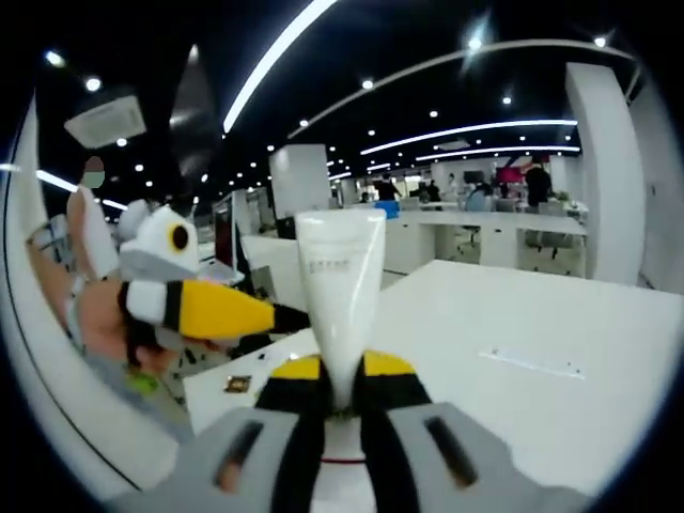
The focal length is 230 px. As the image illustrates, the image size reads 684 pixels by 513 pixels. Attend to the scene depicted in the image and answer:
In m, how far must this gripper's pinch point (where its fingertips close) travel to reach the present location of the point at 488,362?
0.416

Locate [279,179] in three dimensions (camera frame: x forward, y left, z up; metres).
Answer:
(4.623, 1.429, 1.680)

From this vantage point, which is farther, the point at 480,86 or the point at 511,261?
the point at 480,86

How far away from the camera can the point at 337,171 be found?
18.224 ft

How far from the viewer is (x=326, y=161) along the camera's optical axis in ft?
15.974

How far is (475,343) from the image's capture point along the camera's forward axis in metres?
0.437

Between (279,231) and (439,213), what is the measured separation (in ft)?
10.713

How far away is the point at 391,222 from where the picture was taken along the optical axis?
285.1 cm

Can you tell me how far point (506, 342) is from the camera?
40.1 centimetres

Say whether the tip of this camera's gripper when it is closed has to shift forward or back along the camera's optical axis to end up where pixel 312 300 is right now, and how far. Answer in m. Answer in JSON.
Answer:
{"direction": "back", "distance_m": 0.025}

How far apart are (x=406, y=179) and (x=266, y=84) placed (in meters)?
4.658

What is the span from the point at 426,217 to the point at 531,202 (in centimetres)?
199.8

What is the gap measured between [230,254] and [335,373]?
59.9 cm

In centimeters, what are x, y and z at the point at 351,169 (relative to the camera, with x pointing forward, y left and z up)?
(561.3, -18.5, 225.4)

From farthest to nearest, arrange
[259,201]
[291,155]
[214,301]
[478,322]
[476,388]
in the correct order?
1. [259,201]
2. [291,155]
3. [478,322]
4. [476,388]
5. [214,301]

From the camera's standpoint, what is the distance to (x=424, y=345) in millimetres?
480

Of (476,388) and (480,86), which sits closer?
(476,388)

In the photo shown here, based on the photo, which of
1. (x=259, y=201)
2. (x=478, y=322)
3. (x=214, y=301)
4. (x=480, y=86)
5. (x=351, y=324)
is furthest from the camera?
(x=259, y=201)

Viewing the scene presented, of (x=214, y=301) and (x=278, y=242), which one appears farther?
(x=278, y=242)

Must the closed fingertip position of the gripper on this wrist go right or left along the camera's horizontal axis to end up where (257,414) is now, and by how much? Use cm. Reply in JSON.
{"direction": "left", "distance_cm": 4.1}

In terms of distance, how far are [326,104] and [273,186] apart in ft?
8.012

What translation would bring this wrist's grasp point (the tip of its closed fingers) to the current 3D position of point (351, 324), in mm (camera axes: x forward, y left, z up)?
(-28, 8, 23)

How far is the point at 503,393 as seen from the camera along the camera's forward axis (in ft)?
0.886

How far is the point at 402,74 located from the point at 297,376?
10.196ft

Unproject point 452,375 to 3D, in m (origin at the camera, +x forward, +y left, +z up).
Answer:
(0.364, -0.218, -0.243)

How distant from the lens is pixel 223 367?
18.27 inches

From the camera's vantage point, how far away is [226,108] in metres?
2.365
